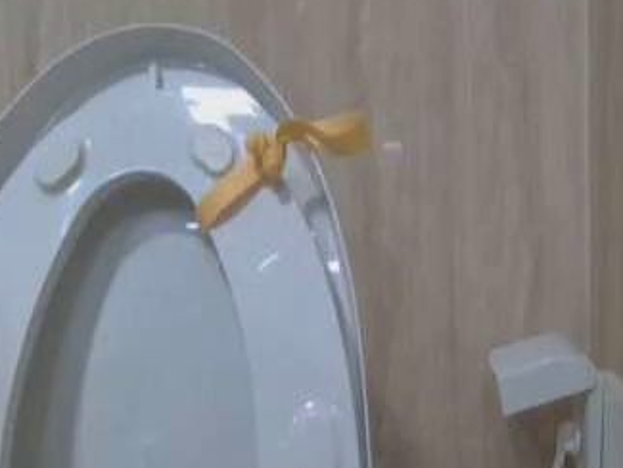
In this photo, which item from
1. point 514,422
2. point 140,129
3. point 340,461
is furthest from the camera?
point 514,422

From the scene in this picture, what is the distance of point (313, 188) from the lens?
0.49 metres

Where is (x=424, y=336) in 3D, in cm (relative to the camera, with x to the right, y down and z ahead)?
(13.7, 9.3, 73.0)

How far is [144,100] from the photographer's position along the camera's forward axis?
0.57m

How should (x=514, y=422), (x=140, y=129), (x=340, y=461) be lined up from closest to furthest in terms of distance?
(x=340, y=461)
(x=140, y=129)
(x=514, y=422)

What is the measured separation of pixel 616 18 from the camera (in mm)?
621

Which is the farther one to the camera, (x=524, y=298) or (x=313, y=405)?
(x=524, y=298)

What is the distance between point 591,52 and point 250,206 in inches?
17.70

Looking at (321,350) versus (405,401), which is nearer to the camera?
(321,350)

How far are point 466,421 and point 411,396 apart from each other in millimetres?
71

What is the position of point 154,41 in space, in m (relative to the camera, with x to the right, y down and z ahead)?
(-0.132, -0.124, 0.583)

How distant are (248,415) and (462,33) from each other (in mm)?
434

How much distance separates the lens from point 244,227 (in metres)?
0.49

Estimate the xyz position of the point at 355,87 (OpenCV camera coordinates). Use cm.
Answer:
(5.6, -13.1, 75.8)

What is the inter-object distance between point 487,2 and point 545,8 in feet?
0.23

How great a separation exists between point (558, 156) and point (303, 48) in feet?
1.05

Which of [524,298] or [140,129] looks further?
[524,298]

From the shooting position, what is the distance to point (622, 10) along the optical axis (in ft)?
2.00

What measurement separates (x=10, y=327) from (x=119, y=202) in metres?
0.11

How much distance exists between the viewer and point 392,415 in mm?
733

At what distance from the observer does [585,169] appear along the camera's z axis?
0.70m

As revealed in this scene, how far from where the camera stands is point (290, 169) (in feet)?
1.63

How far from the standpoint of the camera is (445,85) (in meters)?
0.74
